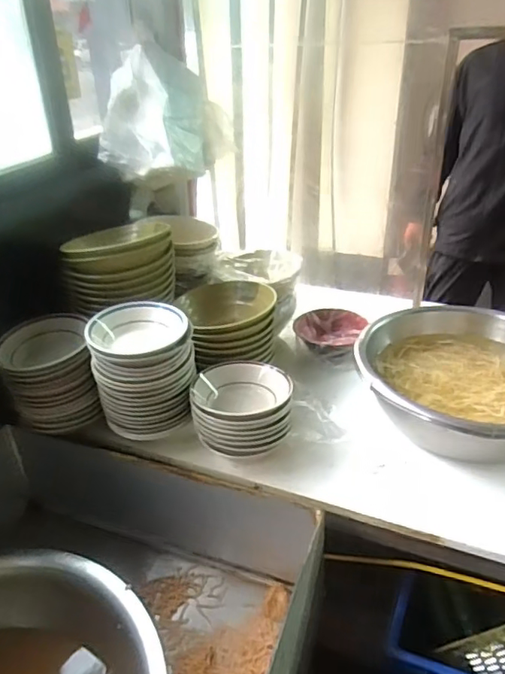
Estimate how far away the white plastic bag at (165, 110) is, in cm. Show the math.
Opposite edges: (145, 41), (145, 180)
True size ~ 28.6 cm
Size in pixels = 180 - 41 = 139 px
Focal length ~ 540 px
Depth = focal length * true size / size in pixels = 540 * 28.6 / 139 = 111.1 cm
